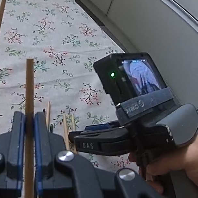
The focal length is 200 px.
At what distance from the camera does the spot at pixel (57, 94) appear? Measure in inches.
~14.0 inches
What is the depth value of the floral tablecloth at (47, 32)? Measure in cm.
~44.8 centimetres
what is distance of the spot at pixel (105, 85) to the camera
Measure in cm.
~20.5 centimetres
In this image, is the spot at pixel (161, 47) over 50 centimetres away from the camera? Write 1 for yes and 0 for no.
1
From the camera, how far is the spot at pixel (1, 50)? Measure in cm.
~35.9 centimetres
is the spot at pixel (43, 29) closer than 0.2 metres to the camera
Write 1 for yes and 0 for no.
0
